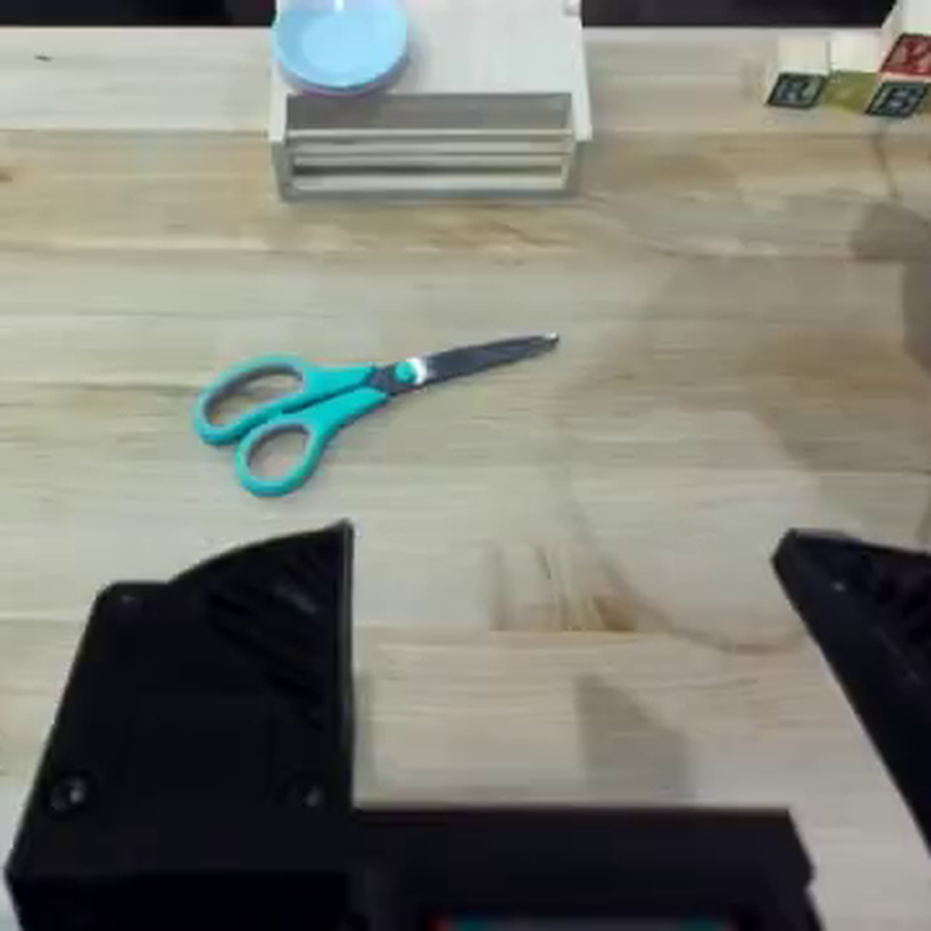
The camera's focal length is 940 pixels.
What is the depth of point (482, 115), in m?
0.553
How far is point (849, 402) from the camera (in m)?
0.524
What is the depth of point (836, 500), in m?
0.504
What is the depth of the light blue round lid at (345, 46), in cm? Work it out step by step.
Actual size ≈ 7.6 cm
Opposite edges: (275, 46), (407, 46)
Size in the image = 407 − 275 = 132 px
Depth = focal length × actual size / size in the image = 940 × 7.6 / 132 = 54.1 cm
